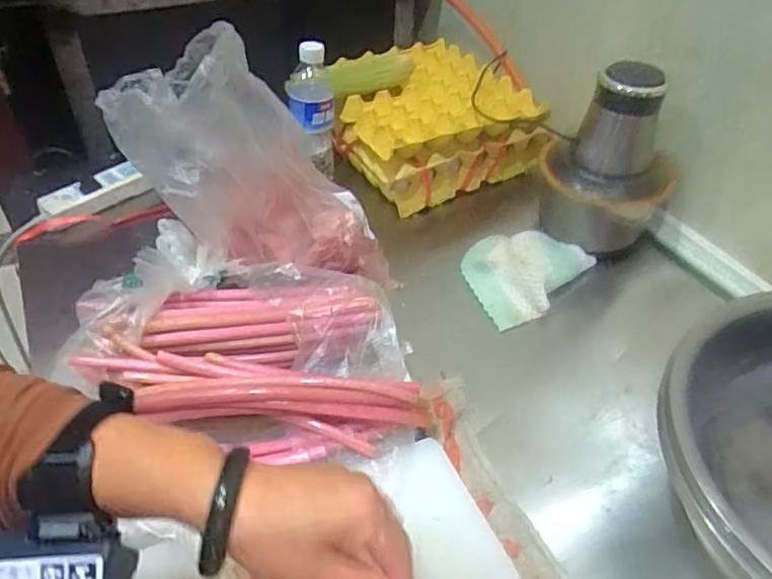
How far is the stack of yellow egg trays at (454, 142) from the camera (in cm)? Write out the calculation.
Edges: (398, 214), (530, 90)
True span: about 29.5 cm
Apparent span = sqrt((530 - 398)^2 + (214 - 90)^2) = 181 px
Focal length: about 600 px
Distance = focal length * true span / apparent span = 600 * 29.5 / 181 = 97.8 cm
